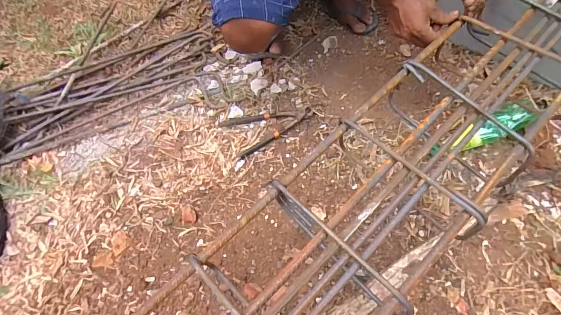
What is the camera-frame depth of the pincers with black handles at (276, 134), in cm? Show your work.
Edges: (237, 156), (311, 113)
True size parallel to the image plane ≈ 20.6 cm
Size in pixels = √((311 - 237)² + (156 - 113)²) = 86 px
Focal length ≈ 340 px
Distance = focal length × true size / size in pixels = 340 × 20.6 / 86 = 81.4 cm
